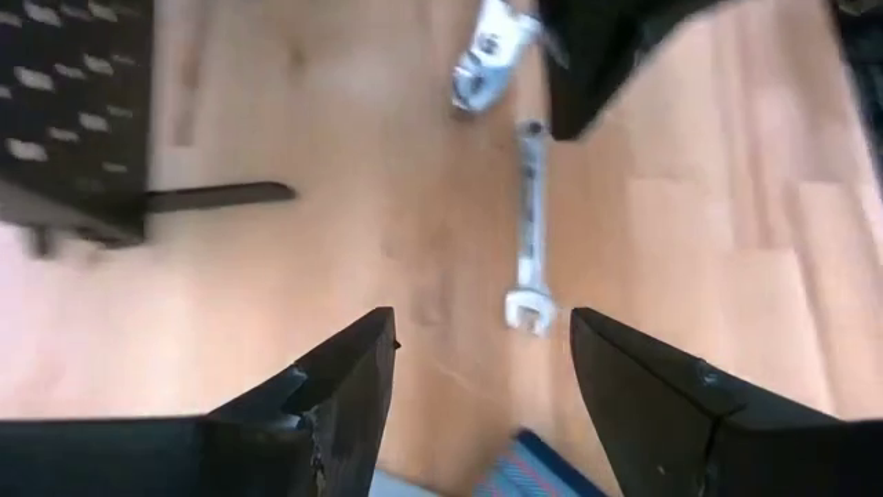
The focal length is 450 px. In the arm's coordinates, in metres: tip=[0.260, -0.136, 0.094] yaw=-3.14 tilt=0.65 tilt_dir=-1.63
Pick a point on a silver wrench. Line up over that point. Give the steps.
Silver wrench: at (529, 298)
Where the gripper would land: (463, 352)
Error right in the image ≈ 0.027 m
Error up in the image ≈ 0.022 m
Image right, in the arm's axes = (cos(yaw), sin(yaw)) = (cos(-3.14), sin(-3.14)) = (-1.000, -0.002)
Image up, in the arm's axes = (-sin(yaw), cos(yaw)) = (0.002, -1.000)
Move = error right * image right + error up * image up = 0.027 * (-1.000, -0.002) + 0.022 * (0.002, -1.000) = (-0.027, -0.022) m
Goal = tip + move = (0.260, -0.136) + (-0.027, -0.022) = (0.233, -0.158) m
Length of the move = sqrt((-0.027)^2 + (-0.022)^2) = 0.035 m
Lined up before moving (within 0.02 m)? 0.035 >= 0.02, so no
